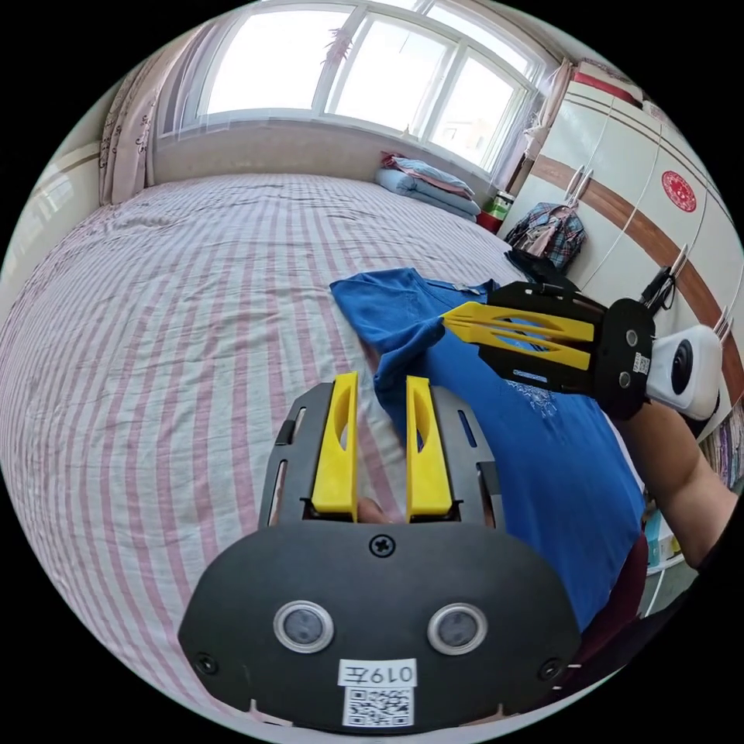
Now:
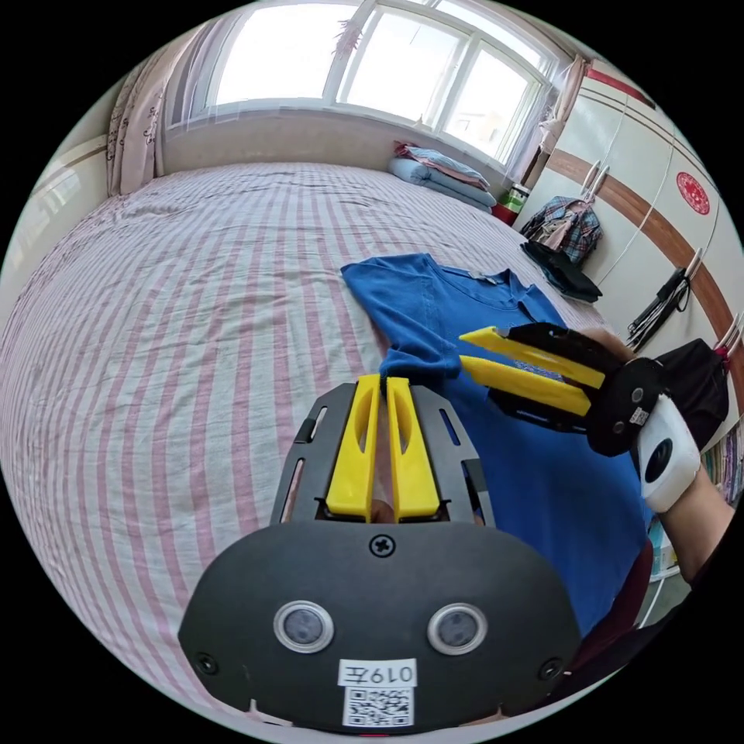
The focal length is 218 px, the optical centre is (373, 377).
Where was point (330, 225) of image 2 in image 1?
[319, 240]
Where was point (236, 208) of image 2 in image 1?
[227, 223]
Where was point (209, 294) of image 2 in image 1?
[203, 311]
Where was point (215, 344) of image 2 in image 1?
[211, 361]
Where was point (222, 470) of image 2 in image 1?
[224, 481]
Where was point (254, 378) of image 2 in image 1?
[251, 394]
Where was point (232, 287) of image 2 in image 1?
[225, 305]
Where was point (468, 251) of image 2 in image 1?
[452, 263]
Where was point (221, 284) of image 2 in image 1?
[214, 302]
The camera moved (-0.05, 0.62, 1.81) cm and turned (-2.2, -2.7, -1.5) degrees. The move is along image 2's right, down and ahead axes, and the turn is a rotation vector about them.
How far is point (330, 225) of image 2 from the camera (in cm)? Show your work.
Same point in image 1: (319, 240)
Lens distortion: too large to triangulate
Depth by eye ≈ 46.9 cm
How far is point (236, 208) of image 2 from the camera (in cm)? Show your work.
Same point in image 1: (227, 223)
Lens distortion: too large to triangulate
Depth by eye ≈ 44.4 cm
